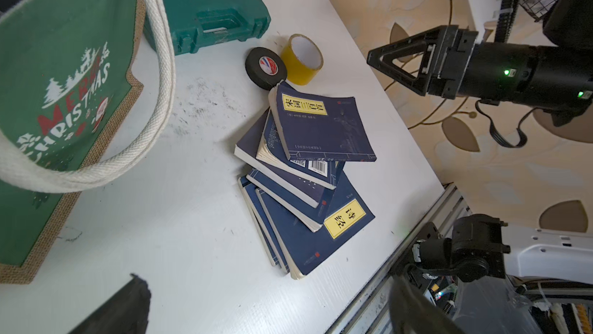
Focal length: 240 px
If I poke the canvas bag seen at (33,89) on its left side, will it slide toward the centre of the photo?
Answer:
yes
Pushed sideways the long way to the frame's border, which border does the canvas bag seen at (33,89) hit, right or left?
Answer:
right
